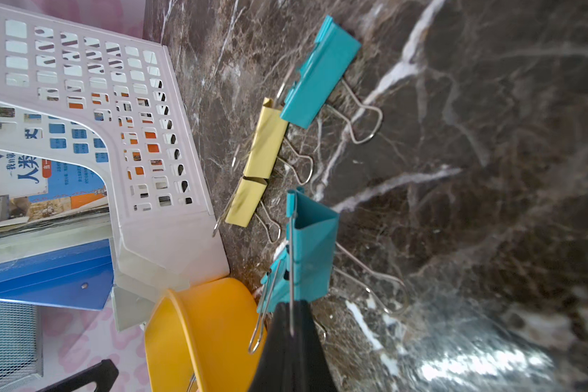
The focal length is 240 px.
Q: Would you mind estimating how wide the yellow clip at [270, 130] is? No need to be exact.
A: Roughly 2cm
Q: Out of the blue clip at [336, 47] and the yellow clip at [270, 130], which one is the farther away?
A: The yellow clip
